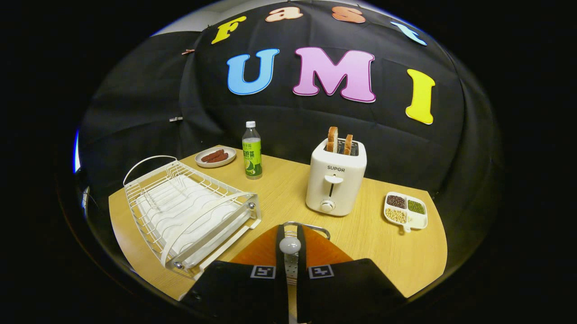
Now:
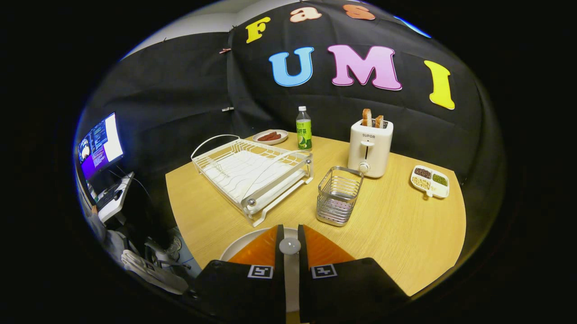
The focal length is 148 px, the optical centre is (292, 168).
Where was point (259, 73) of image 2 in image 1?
[214, 78]
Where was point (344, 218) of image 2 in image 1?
hidden
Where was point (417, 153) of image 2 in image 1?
[386, 174]
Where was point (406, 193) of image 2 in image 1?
[380, 230]
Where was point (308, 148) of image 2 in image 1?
[257, 174]
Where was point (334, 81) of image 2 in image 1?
[296, 89]
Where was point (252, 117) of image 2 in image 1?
[201, 130]
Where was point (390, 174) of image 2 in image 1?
[358, 207]
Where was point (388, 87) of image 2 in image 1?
[359, 99]
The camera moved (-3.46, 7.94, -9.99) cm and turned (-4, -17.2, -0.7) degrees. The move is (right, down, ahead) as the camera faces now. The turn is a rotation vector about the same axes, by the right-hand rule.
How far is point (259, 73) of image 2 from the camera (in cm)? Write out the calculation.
In image 1: (214, 78)
Lens distortion: too large to triangulate
Depth by eye ≈ 78.4 cm
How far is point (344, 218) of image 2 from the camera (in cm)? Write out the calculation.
In image 1: hidden, so can't triangulate
Depth by eye ≈ 25.3 cm
